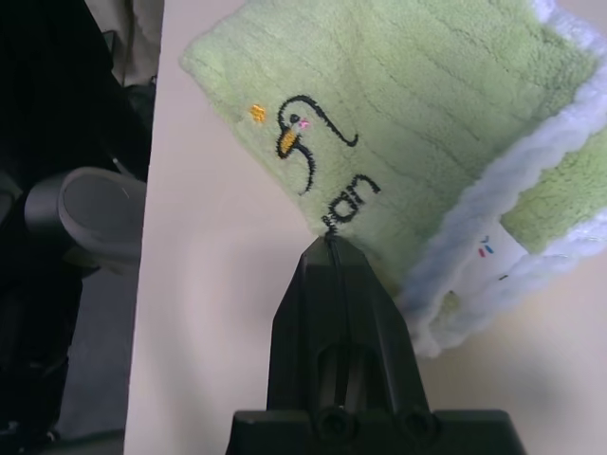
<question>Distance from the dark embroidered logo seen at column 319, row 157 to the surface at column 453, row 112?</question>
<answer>about 5.2 cm</answer>
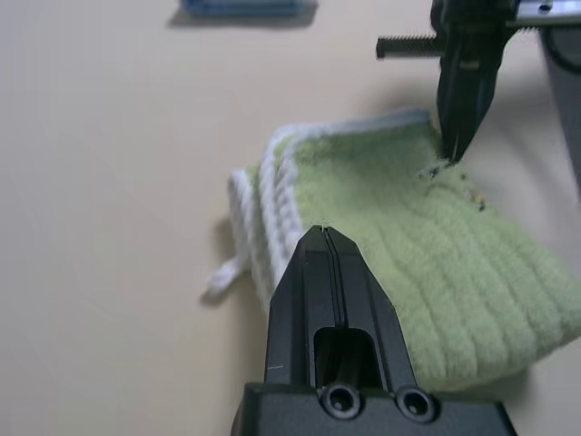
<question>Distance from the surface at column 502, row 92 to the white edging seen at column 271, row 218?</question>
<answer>about 22.9 cm</answer>
